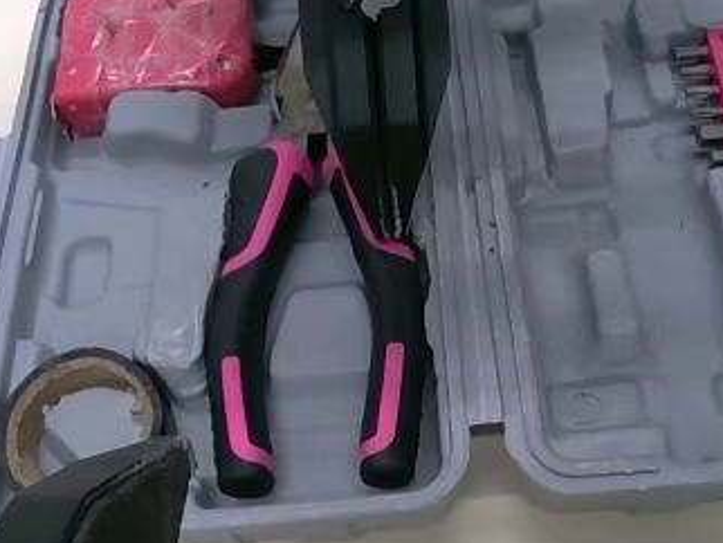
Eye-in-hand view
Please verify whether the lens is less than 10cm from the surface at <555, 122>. no
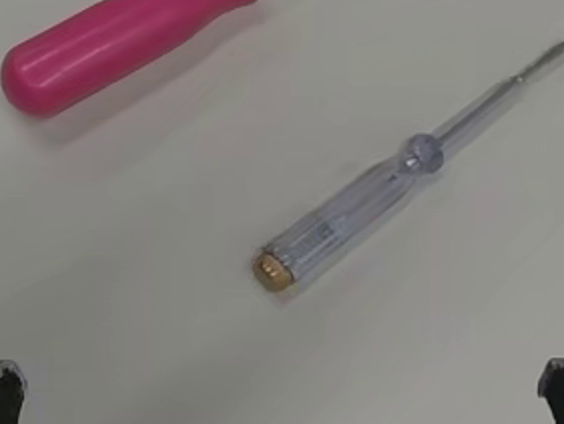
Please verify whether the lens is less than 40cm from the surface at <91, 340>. yes
